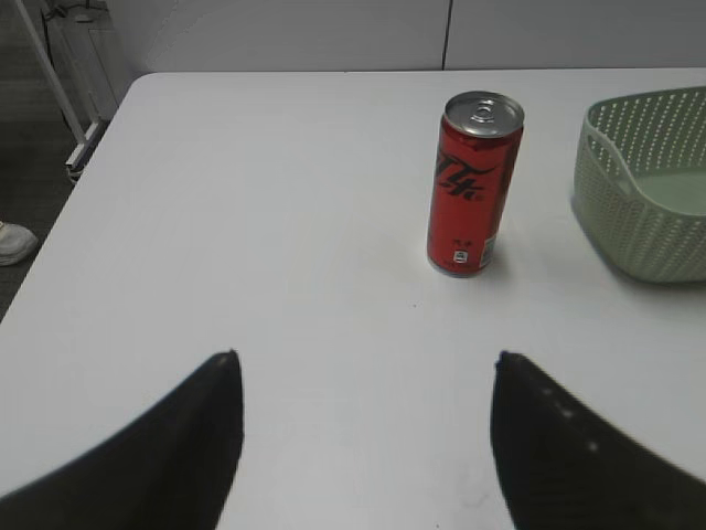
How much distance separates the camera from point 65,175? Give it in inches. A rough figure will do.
67 inches.
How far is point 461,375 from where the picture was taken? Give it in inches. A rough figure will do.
15 inches.
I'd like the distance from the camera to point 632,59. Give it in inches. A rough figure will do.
28 inches.
